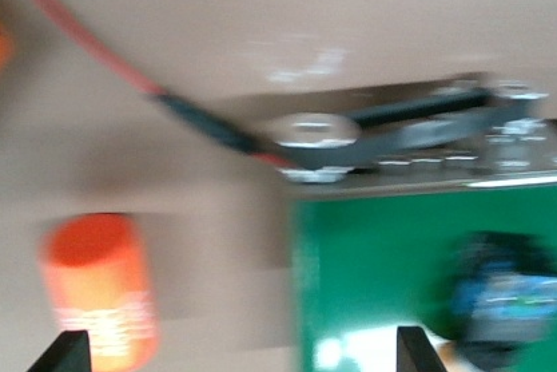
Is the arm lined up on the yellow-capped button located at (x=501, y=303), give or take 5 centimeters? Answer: No.
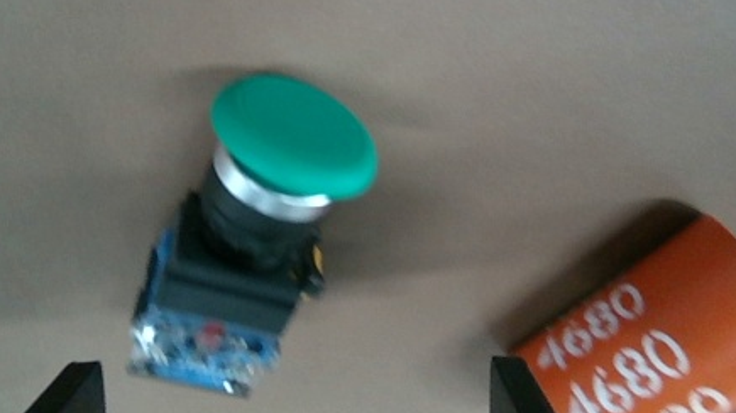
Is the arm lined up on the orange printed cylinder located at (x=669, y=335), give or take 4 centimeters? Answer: No.
